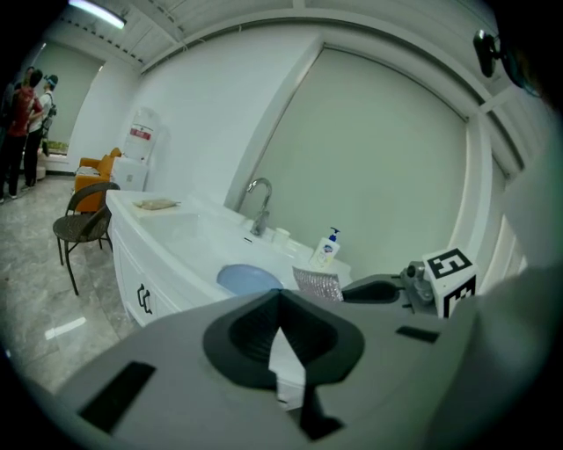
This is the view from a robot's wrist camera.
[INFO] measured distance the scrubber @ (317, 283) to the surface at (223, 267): 461 millimetres.
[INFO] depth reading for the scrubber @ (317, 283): 171 millimetres.
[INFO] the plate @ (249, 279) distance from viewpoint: 503 millimetres.
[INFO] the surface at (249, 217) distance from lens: 853 millimetres.
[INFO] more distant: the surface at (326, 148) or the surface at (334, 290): The surface at (326, 148).
